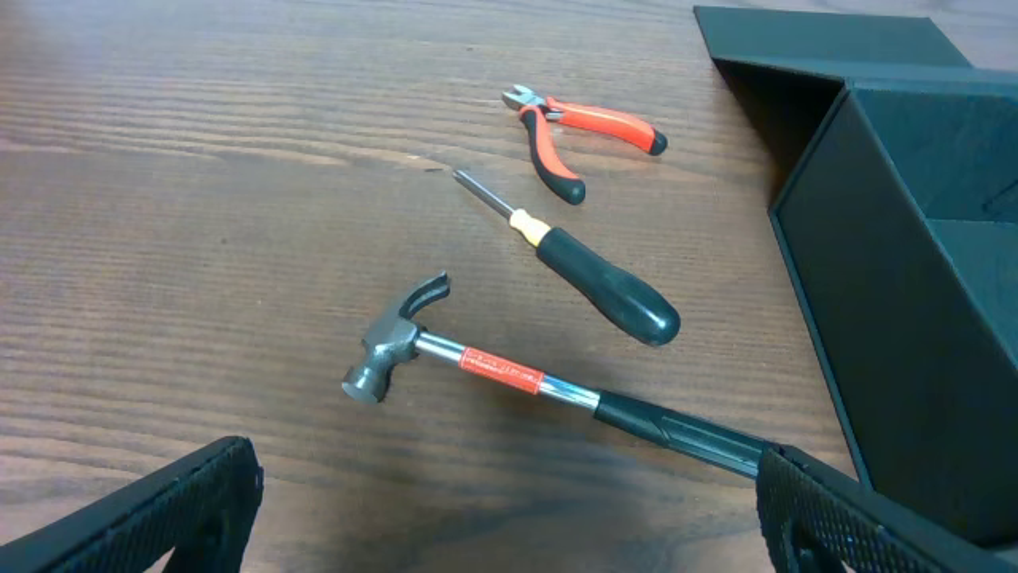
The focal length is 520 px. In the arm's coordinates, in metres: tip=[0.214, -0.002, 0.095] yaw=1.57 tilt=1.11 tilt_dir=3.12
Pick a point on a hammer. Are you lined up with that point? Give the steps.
Hammer: pixel (398, 341)
Spot straight below the gripper: (500, 568)
Error right in the image ≈ -0.044 m
Error up in the image ≈ 0.082 m
Image right, in the arm's axes = (cos(yaw), sin(yaw)) = (cos(1.57), sin(1.57)) = (0.001, 1.000)
Image up, in the arm's axes = (-sin(yaw), cos(yaw)) = (-1.000, 0.001)
Move = error right · image right + error up · image up = -0.044 · (0.001, 1.000) + 0.082 · (-1.000, 0.001) = (-0.082, -0.044) m
Goal = tip + move = (0.214, -0.002) + (-0.082, -0.044) = (0.132, -0.046) m
Length of the move = √((-0.082)² + (-0.044)²) = 0.093 m
Lined up (within 0.02 m)? 0.093 ≥ 0.02, so no
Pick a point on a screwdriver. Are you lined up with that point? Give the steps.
Screwdriver: pixel (621, 295)
Spot straight below the gripper: (500, 568)
Error right in the image ≈ 0.052 m
Error up in the image ≈ 0.107 m
Image right, in the arm's axes = (cos(yaw), sin(yaw)) = (cos(1.57), sin(1.57)) = (0.001, 1.000)
Image up, in the arm's axes = (-sin(yaw), cos(yaw)) = (-1.000, 0.001)
Move = error right · image right + error up · image up = 0.052 · (0.001, 1.000) + 0.107 · (-1.000, 0.001) = (-0.107, 0.052) m
Goal = tip + move = (0.214, -0.002) + (-0.107, 0.052) = (0.107, 0.050) m
Length of the move = √((-0.107)² + 0.052²) = 0.119 m
Lined up (within 0.02 m)? 0.119 ≥ 0.02, so no
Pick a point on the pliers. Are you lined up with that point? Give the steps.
Pliers: pixel (543, 110)
Spot straight below the gripper: (500, 568)
Error right in the image ≈ 0.022 m
Error up in the image ≈ 0.253 m
Image right, in the arm's axes = (cos(yaw), sin(yaw)) = (cos(1.57), sin(1.57)) = (0.001, 1.000)
Image up, in the arm's axes = (-sin(yaw), cos(yaw)) = (-1.000, 0.001)
Move = error right · image right + error up · image up = 0.022 · (0.001, 1.000) + 0.253 · (-1.000, 0.001) = (-0.253, 0.022) m
Goal = tip + move = (0.214, -0.002) + (-0.253, 0.022) = (-0.039, 0.020) m
Length of the move = √((-0.253)² + 0.022²) = 0.254 m
Lined up (within 0.02 m)? 0.254 ≥ 0.02, so no
